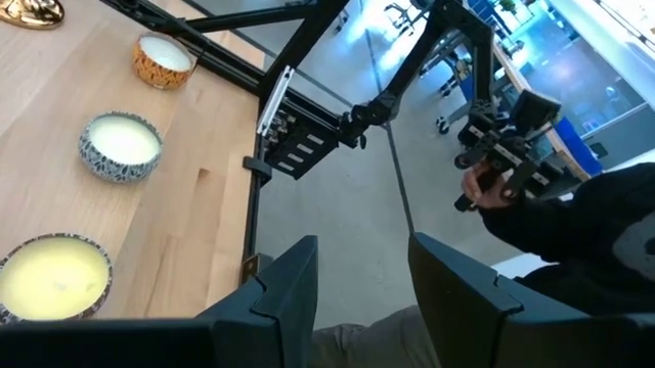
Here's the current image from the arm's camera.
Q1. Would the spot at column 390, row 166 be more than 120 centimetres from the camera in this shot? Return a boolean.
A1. true

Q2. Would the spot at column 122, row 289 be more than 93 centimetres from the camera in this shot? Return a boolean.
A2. false

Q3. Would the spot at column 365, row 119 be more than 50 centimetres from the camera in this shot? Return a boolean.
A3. true

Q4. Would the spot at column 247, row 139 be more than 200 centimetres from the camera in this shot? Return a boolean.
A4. false

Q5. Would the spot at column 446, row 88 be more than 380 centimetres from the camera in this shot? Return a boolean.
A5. true

